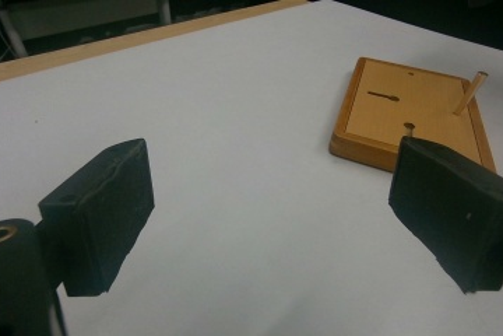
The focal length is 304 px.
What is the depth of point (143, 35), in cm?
43.3
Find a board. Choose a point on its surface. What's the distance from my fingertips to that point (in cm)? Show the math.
Where the fingertips would meet: pixel (266, 155), depth ~ 10.8 cm
Board: pixel (410, 114), depth ~ 27.5 cm
Ahead = object depth - fingertip depth = 27.5 - 10.8 = 16.7 cm
Right of the fingertips ~ 13.8 cm
Down from the fingertips ~ -4.4 cm
Distance = sqrt(ahead**2 + right**2 + down**2) = sqrt(16.7**2 + 13.8**2 + (-4.4)**2) = 22.1 cm
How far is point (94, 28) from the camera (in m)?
1.571
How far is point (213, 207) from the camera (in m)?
0.209
